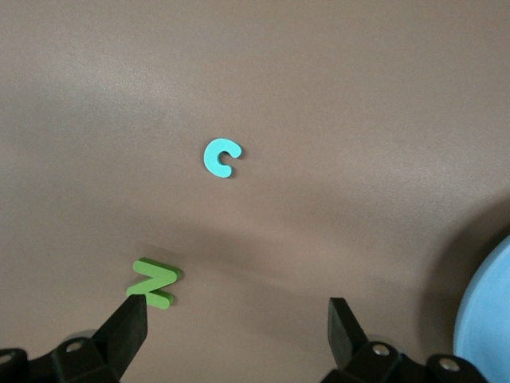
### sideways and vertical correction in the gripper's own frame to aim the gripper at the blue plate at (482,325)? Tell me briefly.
It's 0.165 m right and 0.031 m down.

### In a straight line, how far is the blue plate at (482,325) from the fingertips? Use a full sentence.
The gap between the jaw tips and the blue plate is about 0.174 m.

